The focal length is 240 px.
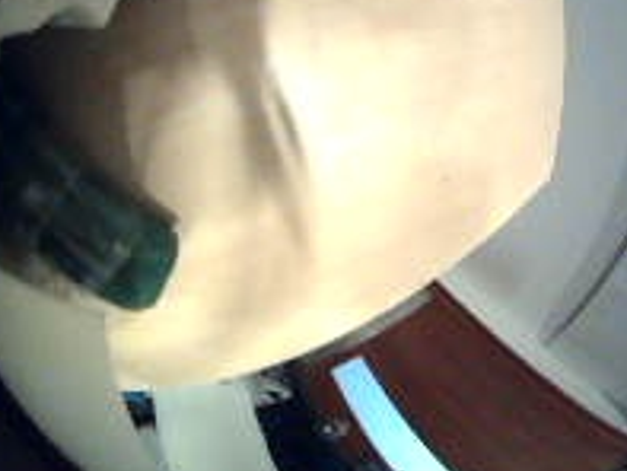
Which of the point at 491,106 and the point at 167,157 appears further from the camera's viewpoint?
the point at 491,106

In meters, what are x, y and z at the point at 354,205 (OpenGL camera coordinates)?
(0.015, 0.011, -0.088)

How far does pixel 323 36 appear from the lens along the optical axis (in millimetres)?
48

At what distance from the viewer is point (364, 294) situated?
0.415ft

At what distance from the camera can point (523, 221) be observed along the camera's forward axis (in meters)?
0.645

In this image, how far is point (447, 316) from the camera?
3.920ft

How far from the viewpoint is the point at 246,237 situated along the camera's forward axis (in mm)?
83

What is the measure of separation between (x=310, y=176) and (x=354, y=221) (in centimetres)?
2.8

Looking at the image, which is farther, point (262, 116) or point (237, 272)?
point (237, 272)

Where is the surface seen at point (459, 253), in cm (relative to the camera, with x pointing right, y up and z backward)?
(9.2, -1.7, -14.3)

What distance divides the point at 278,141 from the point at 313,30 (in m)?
0.033

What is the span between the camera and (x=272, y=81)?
5.3cm

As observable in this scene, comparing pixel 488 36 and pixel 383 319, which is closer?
pixel 488 36

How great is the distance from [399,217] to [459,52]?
0.243ft

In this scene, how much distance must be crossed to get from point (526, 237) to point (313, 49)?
962mm

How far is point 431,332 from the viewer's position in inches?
47.42

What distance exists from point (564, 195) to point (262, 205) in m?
0.788

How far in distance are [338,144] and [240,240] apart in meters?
0.045

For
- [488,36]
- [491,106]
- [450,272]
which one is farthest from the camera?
[450,272]

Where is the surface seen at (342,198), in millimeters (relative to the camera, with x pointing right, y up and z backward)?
(10, 13, -85)

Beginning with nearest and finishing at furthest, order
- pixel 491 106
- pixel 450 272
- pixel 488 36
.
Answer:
pixel 488 36, pixel 491 106, pixel 450 272

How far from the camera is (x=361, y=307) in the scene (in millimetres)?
133

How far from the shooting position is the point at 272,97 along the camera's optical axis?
0.056 m
